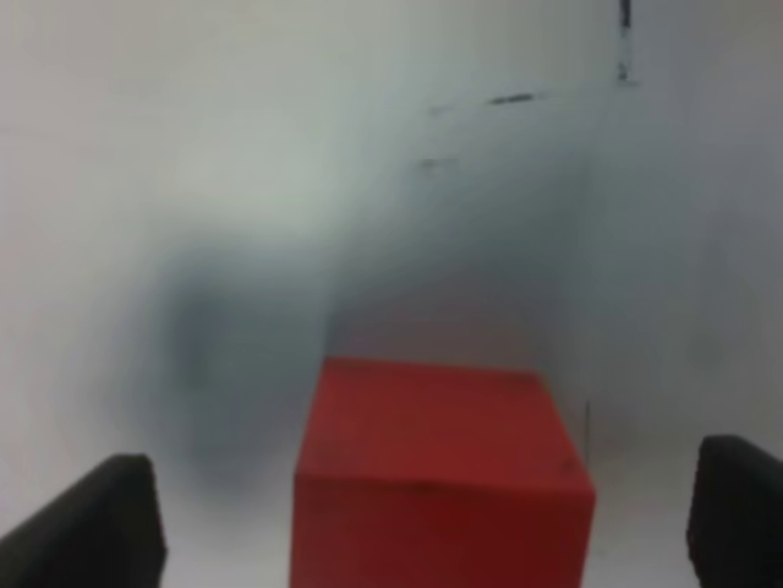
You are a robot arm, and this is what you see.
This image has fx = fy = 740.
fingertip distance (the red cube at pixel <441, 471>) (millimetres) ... 20
